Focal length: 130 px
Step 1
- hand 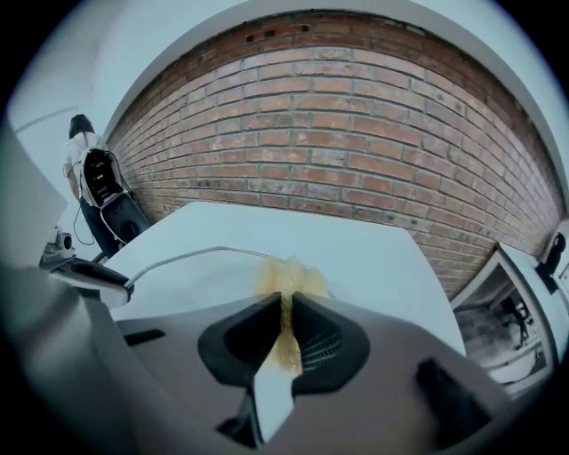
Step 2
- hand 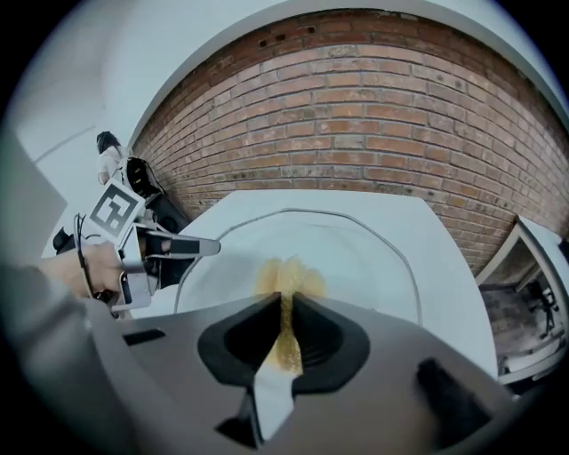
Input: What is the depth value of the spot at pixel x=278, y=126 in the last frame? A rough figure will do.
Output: 49 cm
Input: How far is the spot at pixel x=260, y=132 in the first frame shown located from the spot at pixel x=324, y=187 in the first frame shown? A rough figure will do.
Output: 30 cm
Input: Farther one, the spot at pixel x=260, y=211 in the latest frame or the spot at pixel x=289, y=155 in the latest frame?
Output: The spot at pixel x=289, y=155 in the latest frame
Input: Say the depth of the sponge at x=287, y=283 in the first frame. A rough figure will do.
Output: 12 cm
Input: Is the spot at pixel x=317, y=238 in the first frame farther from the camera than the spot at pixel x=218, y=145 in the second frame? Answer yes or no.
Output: No
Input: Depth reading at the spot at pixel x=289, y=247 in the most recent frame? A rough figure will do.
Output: 30 cm
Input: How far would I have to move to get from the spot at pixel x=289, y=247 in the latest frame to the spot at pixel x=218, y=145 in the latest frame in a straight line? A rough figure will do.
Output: 74 cm
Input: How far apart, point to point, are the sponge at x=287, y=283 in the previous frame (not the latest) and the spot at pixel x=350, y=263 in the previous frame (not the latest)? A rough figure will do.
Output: 19 cm
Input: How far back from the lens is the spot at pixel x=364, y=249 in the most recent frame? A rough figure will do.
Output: 26 cm
